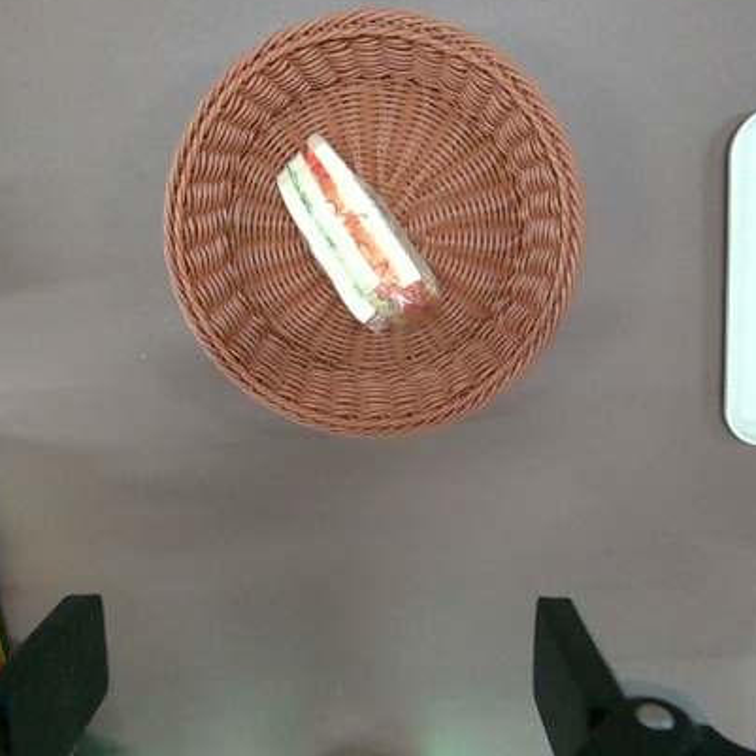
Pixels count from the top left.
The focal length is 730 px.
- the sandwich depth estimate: 467 mm
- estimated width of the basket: 290 mm
